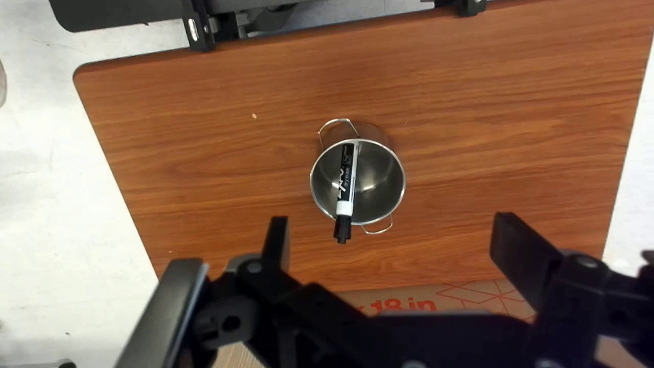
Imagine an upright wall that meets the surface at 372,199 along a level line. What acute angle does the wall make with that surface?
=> roughly 2°
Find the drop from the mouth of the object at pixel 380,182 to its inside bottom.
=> roughly 6.9 cm
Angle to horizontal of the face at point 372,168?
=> roughly 7°
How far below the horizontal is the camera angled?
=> roughly 62°
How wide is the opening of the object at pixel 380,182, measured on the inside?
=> roughly 9.3 cm
